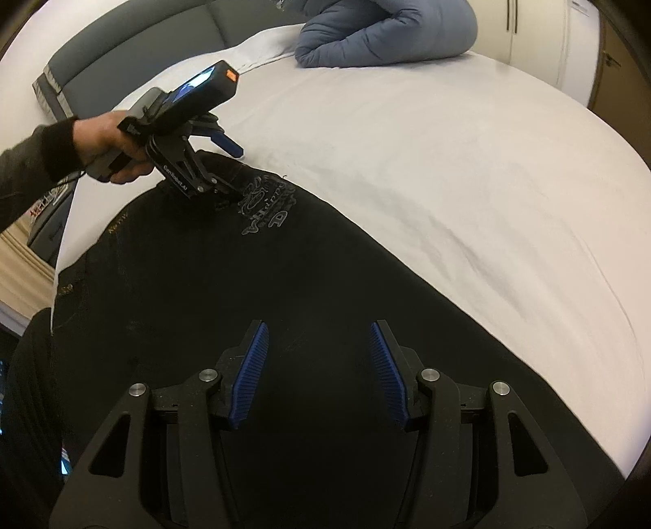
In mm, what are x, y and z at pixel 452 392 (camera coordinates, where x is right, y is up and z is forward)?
(42, -41, 69)

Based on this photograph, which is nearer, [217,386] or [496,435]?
[496,435]

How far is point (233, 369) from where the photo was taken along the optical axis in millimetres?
84

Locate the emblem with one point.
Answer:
(267, 203)

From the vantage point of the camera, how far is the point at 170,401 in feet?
0.221

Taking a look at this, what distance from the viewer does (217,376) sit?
7.8 centimetres

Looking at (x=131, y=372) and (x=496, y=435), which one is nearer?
(x=496, y=435)

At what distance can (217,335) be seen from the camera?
184 millimetres

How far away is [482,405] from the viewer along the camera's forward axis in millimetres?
67

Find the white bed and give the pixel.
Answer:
(447, 162)

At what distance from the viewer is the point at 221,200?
263mm

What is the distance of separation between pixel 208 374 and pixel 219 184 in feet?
0.749

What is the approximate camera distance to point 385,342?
0.337ft

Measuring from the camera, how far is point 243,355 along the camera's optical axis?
9.2 centimetres

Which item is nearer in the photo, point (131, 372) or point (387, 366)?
point (387, 366)

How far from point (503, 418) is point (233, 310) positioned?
19.1 centimetres

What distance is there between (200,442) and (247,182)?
0.889 ft

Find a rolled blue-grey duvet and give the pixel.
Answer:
(387, 32)

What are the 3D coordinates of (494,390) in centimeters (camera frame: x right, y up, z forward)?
(6.0, -4.3, 6.8)

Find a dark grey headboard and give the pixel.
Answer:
(134, 44)

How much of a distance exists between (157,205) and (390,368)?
0.352m
